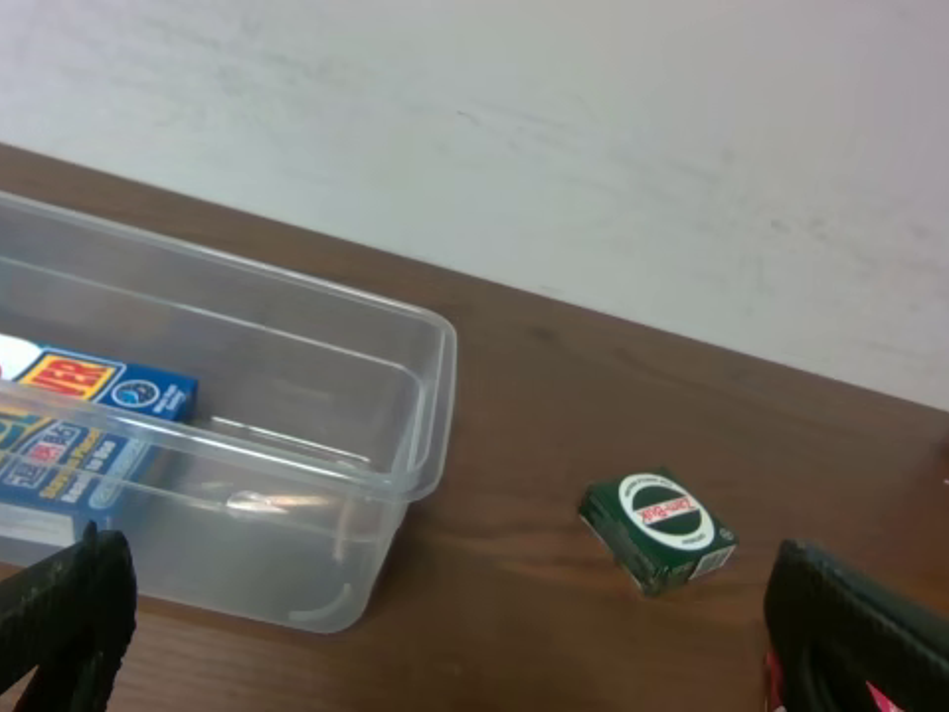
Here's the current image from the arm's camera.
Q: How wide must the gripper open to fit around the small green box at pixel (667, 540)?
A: 6.5 cm
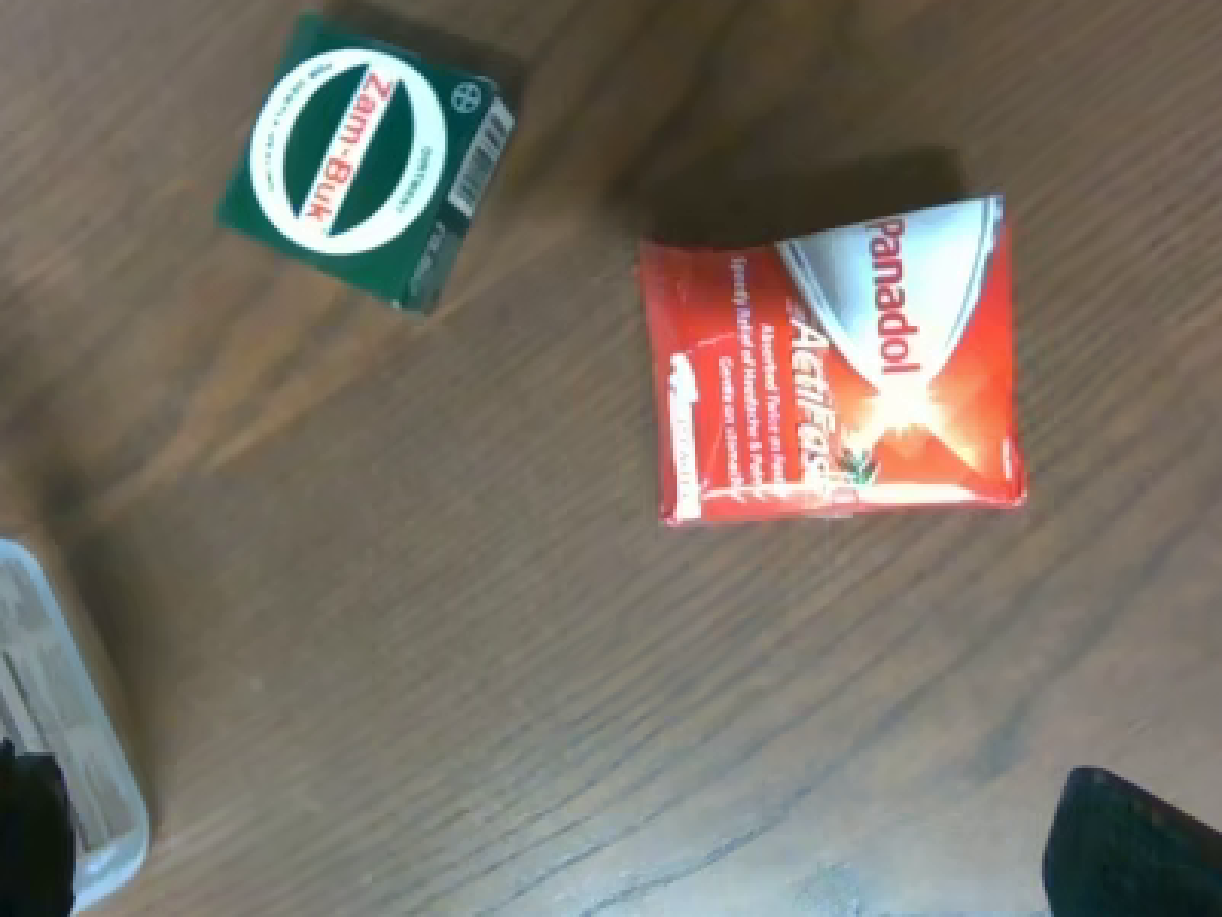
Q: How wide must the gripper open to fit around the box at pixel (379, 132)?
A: 6.4 cm
